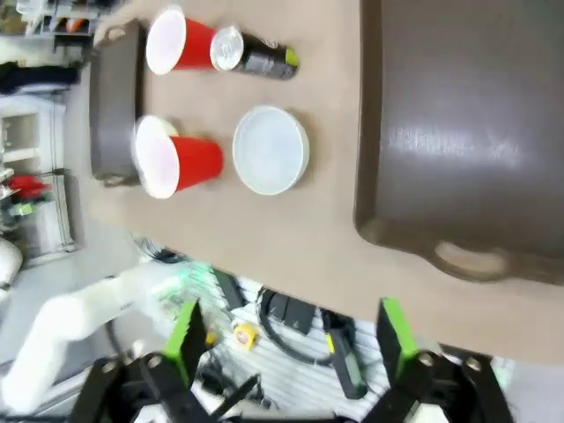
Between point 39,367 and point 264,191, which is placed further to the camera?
point 39,367

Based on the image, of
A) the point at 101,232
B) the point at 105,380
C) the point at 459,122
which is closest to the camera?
the point at 105,380

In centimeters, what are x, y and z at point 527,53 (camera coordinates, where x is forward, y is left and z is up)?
(23.3, -25.3, 17.3)

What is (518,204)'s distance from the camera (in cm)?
28.2

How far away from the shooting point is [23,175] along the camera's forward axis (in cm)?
285.8

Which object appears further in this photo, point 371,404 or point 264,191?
point 371,404

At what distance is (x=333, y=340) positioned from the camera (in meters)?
0.589

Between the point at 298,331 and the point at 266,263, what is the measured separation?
0.828 ft

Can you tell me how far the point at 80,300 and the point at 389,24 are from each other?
0.851 metres

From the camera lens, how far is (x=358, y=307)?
16.88 inches

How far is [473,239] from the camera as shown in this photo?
32.0 cm

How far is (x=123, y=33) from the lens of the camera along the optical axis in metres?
0.601

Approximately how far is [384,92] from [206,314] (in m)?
0.763

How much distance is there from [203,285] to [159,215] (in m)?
0.280

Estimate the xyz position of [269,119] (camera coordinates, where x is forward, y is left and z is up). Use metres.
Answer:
(0.418, 0.023, 0.133)

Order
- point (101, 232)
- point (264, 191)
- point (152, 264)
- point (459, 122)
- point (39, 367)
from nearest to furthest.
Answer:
point (459, 122) → point (264, 191) → point (39, 367) → point (152, 264) → point (101, 232)

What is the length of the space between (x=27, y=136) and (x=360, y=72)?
156.96 inches

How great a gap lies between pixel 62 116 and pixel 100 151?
10.648 feet

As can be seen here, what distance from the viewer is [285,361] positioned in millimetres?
742

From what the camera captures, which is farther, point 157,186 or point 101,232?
point 101,232

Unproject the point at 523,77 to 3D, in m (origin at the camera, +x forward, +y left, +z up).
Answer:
(0.245, -0.247, 0.146)

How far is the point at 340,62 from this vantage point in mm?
365

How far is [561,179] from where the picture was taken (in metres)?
0.246
